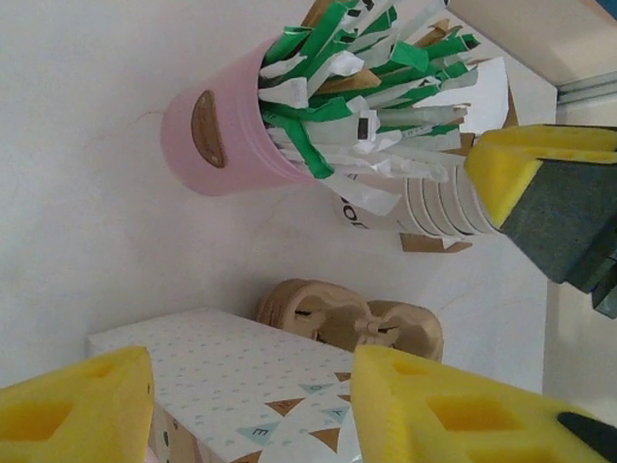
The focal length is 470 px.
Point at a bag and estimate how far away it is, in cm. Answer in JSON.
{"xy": [244, 386], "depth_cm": 22.6}
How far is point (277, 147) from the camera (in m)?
0.294
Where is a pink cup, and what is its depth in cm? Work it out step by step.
Location: (209, 139)
Opposite edges: (211, 77), (245, 190)
Size in pixels = √((245 - 211)² + (190 - 77)²) = 118 px
Real size ≈ 9.0 cm
Depth = focal length × real size / size in pixels = 470 × 9.0 / 118 = 35.8 cm
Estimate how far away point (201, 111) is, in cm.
34.5
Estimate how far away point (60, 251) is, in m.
0.365
